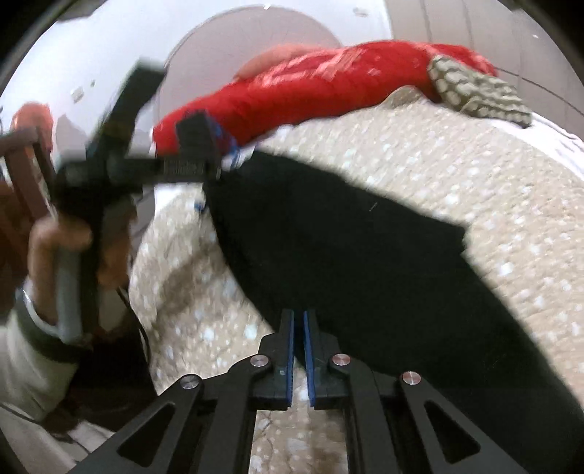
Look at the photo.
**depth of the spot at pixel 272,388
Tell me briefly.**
I'd estimate 2.7 inches.

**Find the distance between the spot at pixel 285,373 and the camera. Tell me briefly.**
The spot at pixel 285,373 sits about 3.0 inches away.

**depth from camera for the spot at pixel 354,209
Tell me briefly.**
7.4 inches.

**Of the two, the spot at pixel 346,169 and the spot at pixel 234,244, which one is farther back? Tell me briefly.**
The spot at pixel 346,169 is the farther one.

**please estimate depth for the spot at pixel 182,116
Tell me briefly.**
It's roughly 15.0 inches from the lens.

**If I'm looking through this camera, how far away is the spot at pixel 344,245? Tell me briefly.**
The spot at pixel 344,245 sits about 6.6 inches away.

